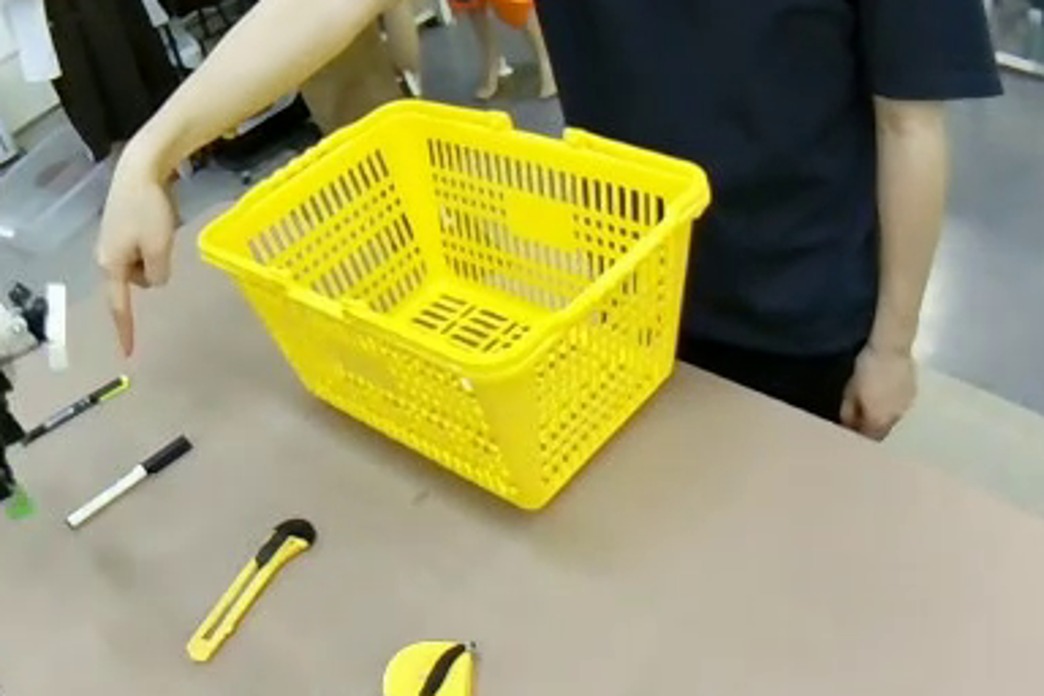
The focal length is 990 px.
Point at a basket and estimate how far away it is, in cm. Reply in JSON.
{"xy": [466, 278], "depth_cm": 95.4}
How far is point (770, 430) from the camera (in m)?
0.740
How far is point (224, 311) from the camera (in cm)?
106.3
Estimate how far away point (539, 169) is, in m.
0.800
